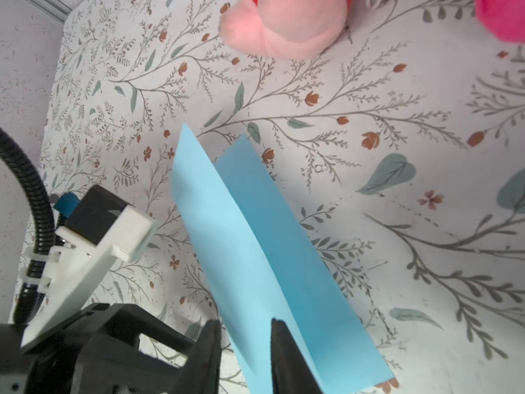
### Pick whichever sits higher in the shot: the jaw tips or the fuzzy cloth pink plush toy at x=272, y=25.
The fuzzy cloth pink plush toy at x=272, y=25.

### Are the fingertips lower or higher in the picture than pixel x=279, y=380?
Higher.

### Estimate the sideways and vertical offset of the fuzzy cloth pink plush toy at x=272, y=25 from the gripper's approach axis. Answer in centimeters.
Right: 1.7 centimeters and up: 11.0 centimeters.

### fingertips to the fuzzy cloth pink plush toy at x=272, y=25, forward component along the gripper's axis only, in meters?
Around 0.100 meters.

